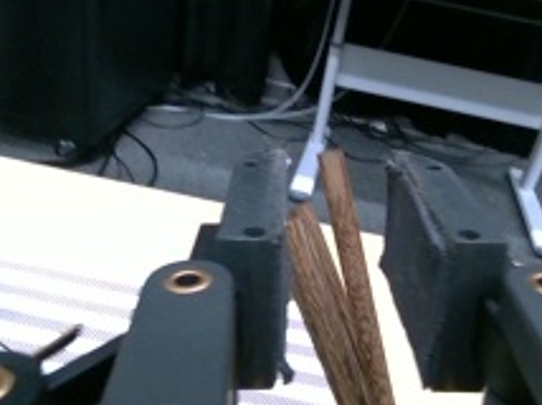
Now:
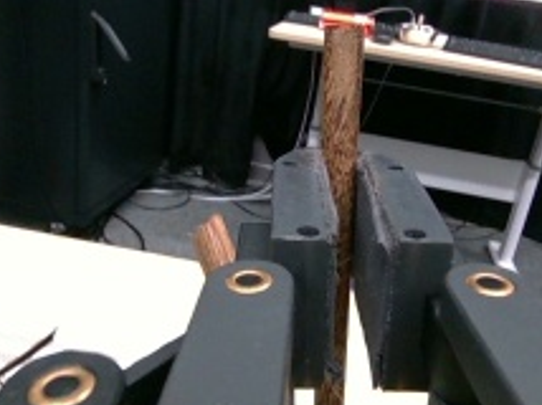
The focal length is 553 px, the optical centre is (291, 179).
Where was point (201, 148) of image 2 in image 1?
[214, 63]
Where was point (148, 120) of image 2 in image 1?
[158, 32]
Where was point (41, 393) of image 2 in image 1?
on the gripper
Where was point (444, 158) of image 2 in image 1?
[471, 80]
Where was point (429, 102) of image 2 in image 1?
[458, 19]
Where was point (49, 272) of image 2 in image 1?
[63, 214]
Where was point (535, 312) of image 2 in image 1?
on the gripper
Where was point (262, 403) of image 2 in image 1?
on the gripper
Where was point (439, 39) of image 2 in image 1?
out of view
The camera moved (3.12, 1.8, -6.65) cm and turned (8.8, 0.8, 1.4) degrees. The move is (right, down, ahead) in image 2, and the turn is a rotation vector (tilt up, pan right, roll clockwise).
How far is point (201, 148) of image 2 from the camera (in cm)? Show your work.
Same point in image 1: (214, 63)
Lens distortion: small
Corrected for the turn = (214, 63) rotated by (-8.8, -0.8, -1.4) degrees = (206, 151)
Shift in x = 206 - 201 = 5 px, too small to triangulate
Depth ≈ 225.4 cm
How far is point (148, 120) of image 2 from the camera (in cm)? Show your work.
Same point in image 1: (158, 32)
Lens distortion: small
Corrected for the turn = (158, 32) rotated by (-8.8, -0.8, -1.4) degrees = (151, 123)
Shift in x = 151 - 148 = 3 px, too small to triangulate
Depth ≈ 198.1 cm
